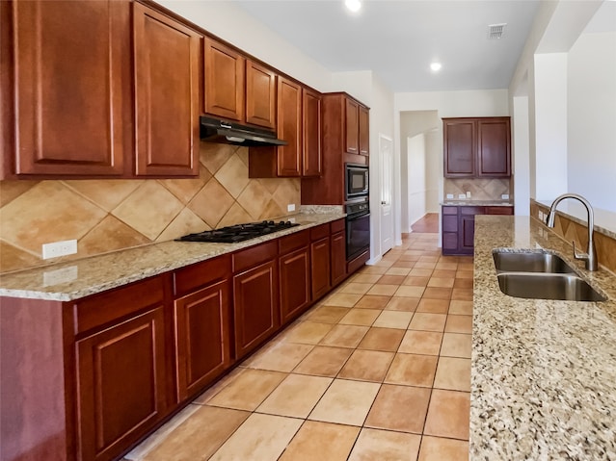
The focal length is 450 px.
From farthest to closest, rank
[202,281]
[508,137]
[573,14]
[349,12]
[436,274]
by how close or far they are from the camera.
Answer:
[508,137] → [436,274] → [349,12] → [573,14] → [202,281]

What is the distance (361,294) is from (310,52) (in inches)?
117

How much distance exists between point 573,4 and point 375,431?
317cm

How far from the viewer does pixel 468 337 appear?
354cm

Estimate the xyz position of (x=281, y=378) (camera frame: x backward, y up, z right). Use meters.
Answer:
(-2.89, -0.96, -0.17)

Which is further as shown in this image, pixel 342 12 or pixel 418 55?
pixel 418 55

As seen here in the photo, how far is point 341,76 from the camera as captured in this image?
6.49m

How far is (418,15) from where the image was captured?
4264mm

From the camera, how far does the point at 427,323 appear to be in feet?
12.8

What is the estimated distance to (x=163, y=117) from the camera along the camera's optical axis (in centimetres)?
258

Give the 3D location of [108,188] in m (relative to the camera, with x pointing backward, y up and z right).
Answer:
(-2.57, 0.24, -1.15)

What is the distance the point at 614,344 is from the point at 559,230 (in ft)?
7.26

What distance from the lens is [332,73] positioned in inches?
254

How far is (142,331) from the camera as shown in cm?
207

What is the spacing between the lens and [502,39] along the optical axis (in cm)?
498

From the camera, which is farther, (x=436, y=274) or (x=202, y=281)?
(x=436, y=274)

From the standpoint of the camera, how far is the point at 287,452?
2096mm

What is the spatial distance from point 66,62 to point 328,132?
3632 millimetres

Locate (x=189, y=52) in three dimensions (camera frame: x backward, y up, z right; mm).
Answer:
(-2805, 1120, -745)

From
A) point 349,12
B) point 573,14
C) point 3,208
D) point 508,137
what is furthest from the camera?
point 508,137

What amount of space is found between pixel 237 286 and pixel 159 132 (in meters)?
1.06

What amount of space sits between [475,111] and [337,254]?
4477 mm

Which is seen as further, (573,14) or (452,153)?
(452,153)
